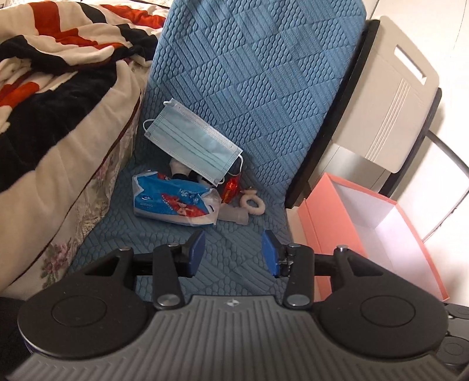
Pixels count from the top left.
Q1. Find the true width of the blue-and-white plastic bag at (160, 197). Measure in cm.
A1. around 7.2 centimetres

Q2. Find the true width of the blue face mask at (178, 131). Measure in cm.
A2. around 9.3 centimetres

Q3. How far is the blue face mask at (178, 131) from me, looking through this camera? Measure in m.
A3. around 0.420 metres

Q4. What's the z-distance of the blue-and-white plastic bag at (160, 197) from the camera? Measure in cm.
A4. around 34.2 centimetres

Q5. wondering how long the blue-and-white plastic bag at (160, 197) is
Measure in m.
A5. around 0.150 metres

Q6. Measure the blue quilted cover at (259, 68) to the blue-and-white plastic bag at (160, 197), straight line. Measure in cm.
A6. around 29.1 centimetres

